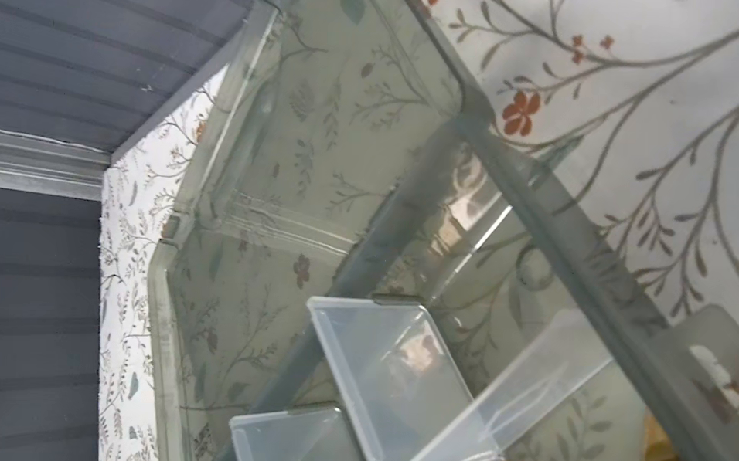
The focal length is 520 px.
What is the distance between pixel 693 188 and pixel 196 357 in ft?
1.117

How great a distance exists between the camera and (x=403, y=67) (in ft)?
0.776

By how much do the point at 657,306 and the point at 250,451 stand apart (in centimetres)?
15.8

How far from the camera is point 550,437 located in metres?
0.159

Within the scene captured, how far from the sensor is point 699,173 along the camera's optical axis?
0.136 meters

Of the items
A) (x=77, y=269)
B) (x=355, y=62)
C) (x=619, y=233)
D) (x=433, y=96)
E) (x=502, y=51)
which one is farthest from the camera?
(x=77, y=269)

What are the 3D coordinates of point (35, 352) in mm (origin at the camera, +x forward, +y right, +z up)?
(621, -371, -133)

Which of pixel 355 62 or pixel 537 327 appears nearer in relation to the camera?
pixel 537 327

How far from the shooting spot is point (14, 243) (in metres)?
0.633

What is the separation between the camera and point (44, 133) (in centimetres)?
62.7

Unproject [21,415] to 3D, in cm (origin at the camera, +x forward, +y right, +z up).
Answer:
(60.0, -37.7, -19.4)

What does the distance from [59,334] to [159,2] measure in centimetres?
41.1

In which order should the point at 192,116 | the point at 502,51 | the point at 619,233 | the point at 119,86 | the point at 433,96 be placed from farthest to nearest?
the point at 119,86 > the point at 192,116 > the point at 433,96 > the point at 502,51 > the point at 619,233

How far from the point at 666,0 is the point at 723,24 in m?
0.019

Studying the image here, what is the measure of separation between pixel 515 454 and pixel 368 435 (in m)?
0.058

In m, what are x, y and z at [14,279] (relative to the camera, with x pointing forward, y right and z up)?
(0.624, -0.389, -0.056)

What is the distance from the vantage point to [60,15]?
41.7cm

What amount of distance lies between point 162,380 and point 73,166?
1.232 ft

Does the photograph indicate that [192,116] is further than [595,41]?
Yes

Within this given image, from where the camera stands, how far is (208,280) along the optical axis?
37.8cm

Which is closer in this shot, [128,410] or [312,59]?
[312,59]

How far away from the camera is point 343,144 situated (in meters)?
0.267

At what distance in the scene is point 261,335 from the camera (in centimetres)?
31.6
